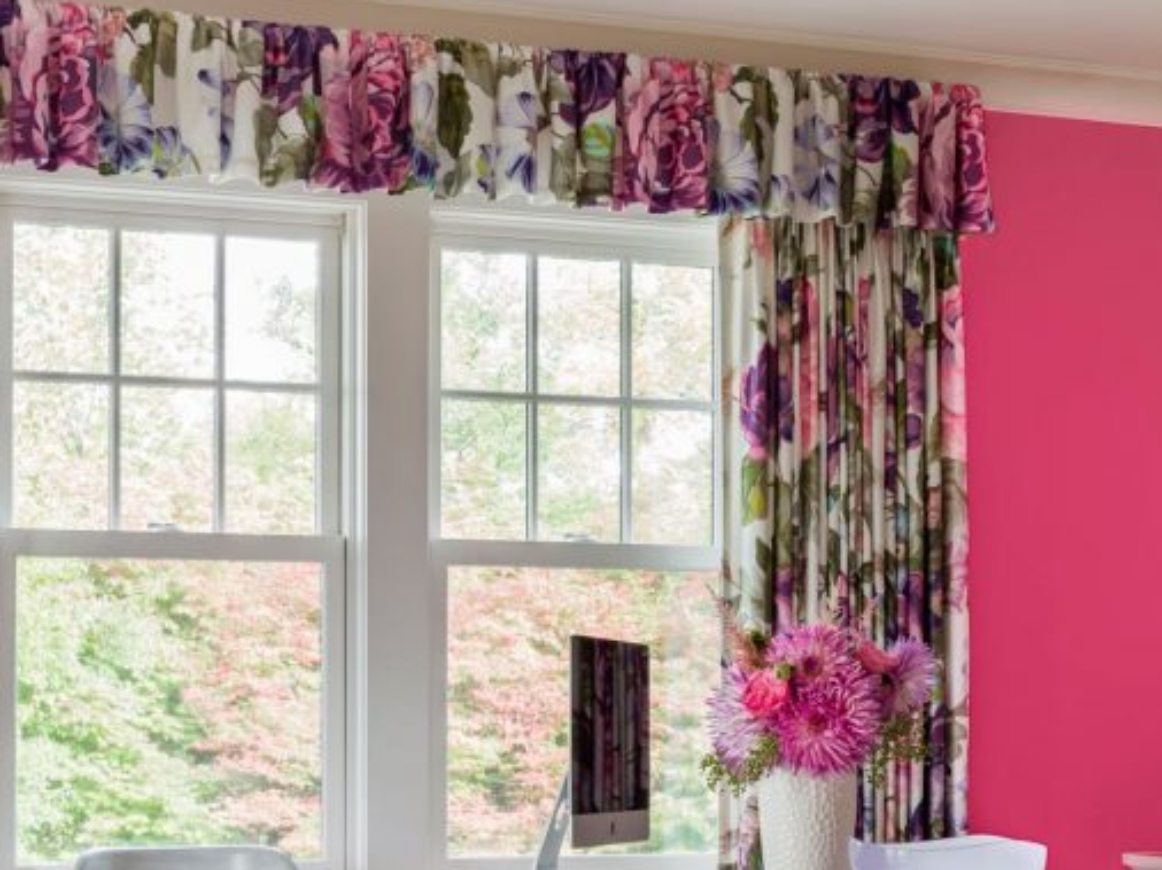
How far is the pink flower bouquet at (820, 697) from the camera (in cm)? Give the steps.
Edges: (706, 717), (937, 681)
Real span ≈ 33.1 cm
Apparent span = √((937 - 706)² + (717 - 681)²) = 234 px
Focal length ≈ 2270 px
Depth = focal length · real span / apparent span = 2270 · 33.1 / 234 = 321.1 cm
